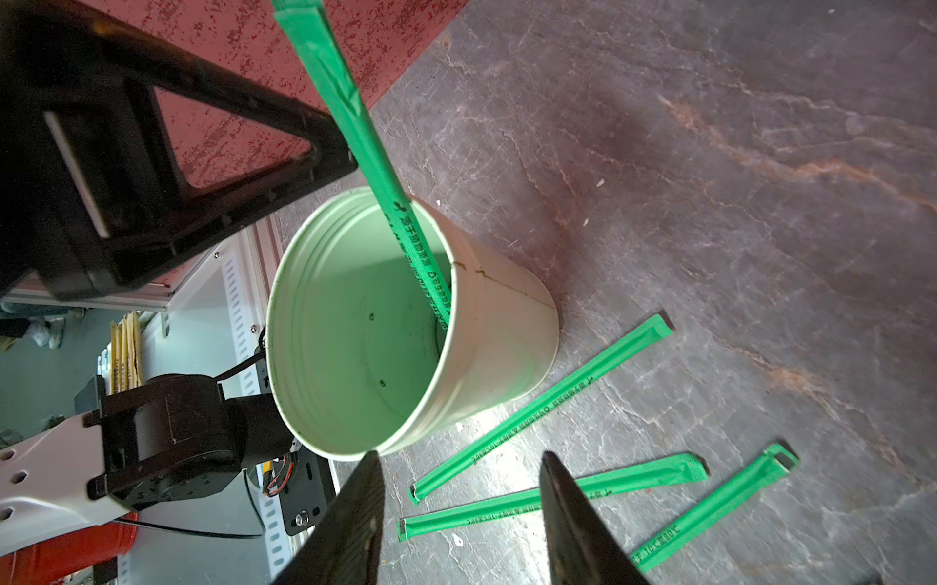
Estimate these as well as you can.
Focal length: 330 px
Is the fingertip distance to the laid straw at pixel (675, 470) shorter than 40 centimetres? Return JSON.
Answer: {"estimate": true}
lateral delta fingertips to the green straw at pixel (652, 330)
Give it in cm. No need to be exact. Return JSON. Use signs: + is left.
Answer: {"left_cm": -12}
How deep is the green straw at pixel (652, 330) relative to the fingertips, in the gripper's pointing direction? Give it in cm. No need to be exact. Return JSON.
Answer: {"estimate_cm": 12}
